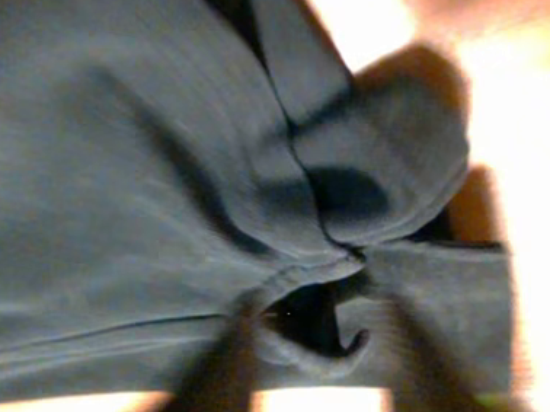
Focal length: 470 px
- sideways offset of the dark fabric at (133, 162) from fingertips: Left: 5.8 centimetres
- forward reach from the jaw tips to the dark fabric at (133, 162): 6.1 centimetres
